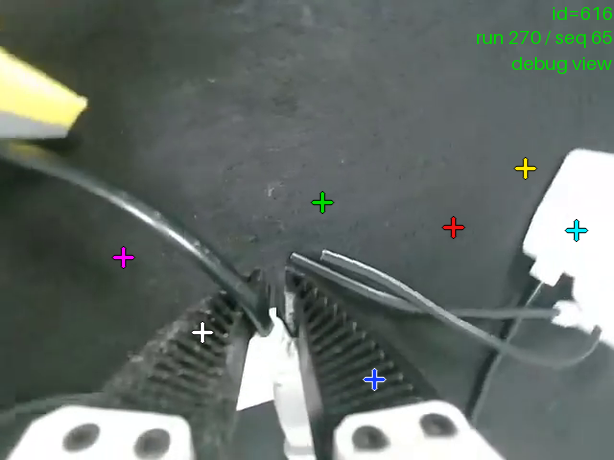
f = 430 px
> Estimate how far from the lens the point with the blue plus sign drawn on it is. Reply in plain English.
Estimated at 90 millimeters.
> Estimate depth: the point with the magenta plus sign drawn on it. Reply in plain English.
Looks like 161 millimeters.
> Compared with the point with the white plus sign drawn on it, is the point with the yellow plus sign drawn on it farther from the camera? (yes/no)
Yes
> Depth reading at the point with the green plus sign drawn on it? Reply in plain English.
Looks like 174 millimeters.
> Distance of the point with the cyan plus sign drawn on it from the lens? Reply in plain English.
Close to 186 millimeters.
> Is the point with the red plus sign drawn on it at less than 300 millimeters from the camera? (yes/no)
Yes
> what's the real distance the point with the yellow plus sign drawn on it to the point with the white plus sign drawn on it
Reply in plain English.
Around 159 millimeters.
